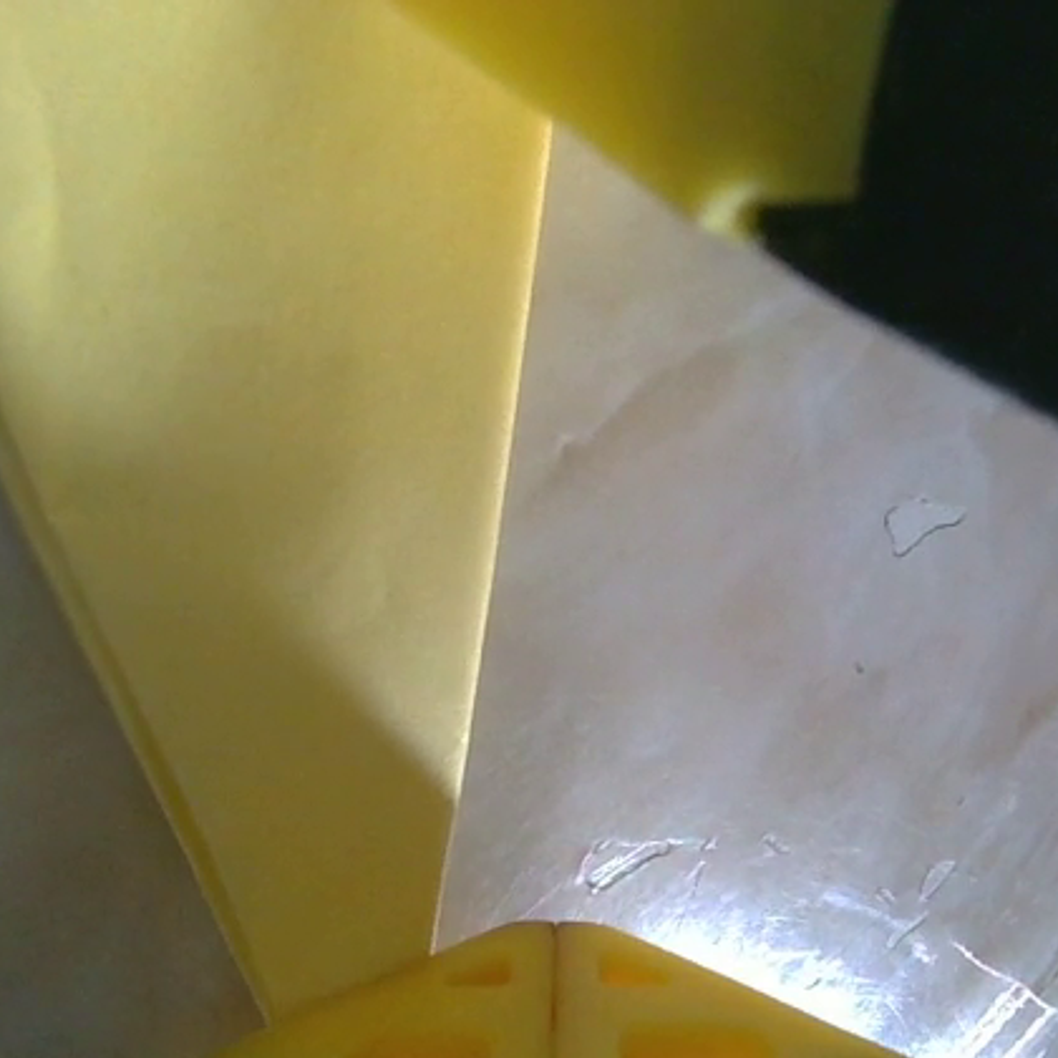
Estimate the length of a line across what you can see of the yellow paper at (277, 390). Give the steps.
Physical size ≈ 3.7 cm
Edges: (22, 518), (530, 265)
Apparent size = √((530 − 22)² + (518 − 265)²) = 568 px
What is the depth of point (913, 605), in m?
0.122
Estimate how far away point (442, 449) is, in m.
0.071
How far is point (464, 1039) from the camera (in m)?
0.071
